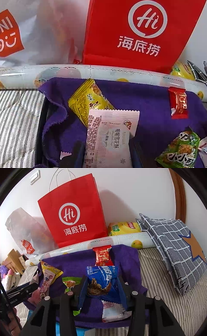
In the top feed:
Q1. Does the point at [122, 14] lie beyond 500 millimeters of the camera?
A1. no

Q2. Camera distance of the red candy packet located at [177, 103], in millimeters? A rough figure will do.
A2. 244 millimeters

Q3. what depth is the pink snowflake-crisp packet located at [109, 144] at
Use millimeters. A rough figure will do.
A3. 104 millimeters

